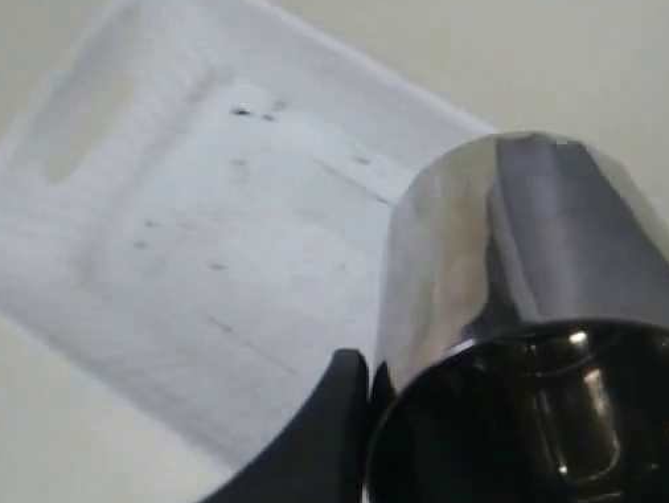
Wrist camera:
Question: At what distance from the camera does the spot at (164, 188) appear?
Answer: Looking through the camera, the spot at (164, 188) is about 332 mm away.

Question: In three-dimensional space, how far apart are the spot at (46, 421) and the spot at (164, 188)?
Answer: distance from the spot at (46, 421) to the spot at (164, 188) is roughly 124 mm

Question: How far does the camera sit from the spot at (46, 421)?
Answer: The distance from the camera to the spot at (46, 421) comes out to 323 mm.

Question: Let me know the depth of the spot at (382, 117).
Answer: In camera coordinates, the spot at (382, 117) has a depth of 325 mm.

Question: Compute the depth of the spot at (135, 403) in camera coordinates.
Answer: The camera is separated from the spot at (135, 403) by 320 mm.

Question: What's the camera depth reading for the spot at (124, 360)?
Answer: The distance between the lens and the spot at (124, 360) is 323 mm.

